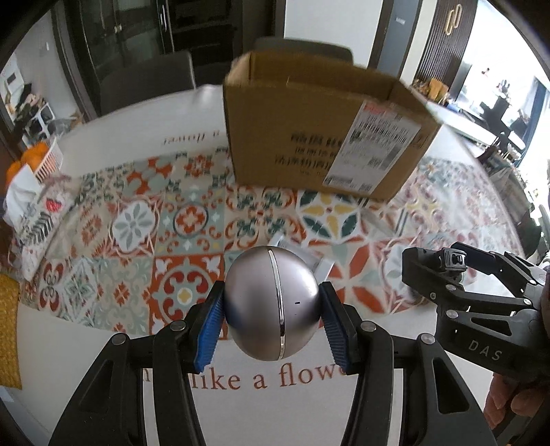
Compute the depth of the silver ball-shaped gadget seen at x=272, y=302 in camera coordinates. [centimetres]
9.6 cm.

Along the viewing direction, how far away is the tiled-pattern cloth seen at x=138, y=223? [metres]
0.260 m from the camera.

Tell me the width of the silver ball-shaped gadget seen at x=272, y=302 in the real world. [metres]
Something like 0.050 m.

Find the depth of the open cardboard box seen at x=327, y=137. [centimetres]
20.4 cm, roughly.

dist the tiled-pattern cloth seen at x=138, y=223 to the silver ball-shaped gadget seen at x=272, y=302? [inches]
I get 10.2 in.

